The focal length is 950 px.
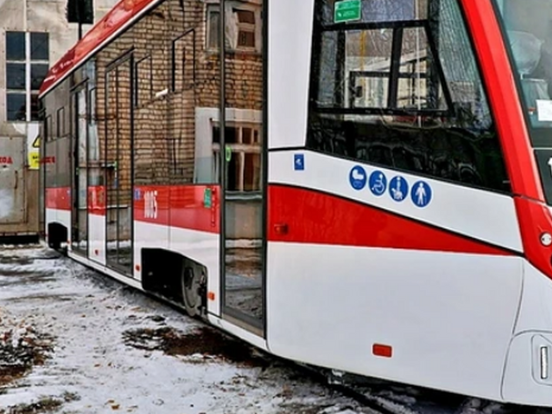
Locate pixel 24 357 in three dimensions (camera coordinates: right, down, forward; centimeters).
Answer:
(-181, 108, 699)

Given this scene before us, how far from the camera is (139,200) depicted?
338 inches

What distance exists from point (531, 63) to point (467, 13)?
1.25 feet

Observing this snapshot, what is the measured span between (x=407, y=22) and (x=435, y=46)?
0.22 meters

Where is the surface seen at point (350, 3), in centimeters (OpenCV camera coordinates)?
(39, -106, 491)

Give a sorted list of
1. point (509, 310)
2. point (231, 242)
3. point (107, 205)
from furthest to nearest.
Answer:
1. point (107, 205)
2. point (231, 242)
3. point (509, 310)

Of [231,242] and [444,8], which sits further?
[231,242]

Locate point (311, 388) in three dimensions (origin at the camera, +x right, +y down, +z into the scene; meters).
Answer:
(0.21, 1.09, 5.73)

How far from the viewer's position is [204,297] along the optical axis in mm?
7210

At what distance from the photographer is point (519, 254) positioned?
411cm

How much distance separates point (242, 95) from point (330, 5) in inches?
42.3

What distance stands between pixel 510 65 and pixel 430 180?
66 cm

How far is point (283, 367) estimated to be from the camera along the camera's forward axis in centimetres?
636

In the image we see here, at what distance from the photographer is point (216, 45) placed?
249 inches

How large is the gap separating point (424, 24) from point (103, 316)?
5290 millimetres

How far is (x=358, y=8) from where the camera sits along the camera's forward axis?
192 inches

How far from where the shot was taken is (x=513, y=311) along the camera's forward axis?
163 inches

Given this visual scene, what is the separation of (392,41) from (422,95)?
340mm

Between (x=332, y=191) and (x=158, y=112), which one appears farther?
(x=158, y=112)

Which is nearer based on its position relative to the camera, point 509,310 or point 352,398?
point 509,310

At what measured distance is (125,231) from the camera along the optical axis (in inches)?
362

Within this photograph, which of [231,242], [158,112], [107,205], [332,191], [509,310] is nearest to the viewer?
[509,310]

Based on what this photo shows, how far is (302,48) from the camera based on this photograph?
513cm
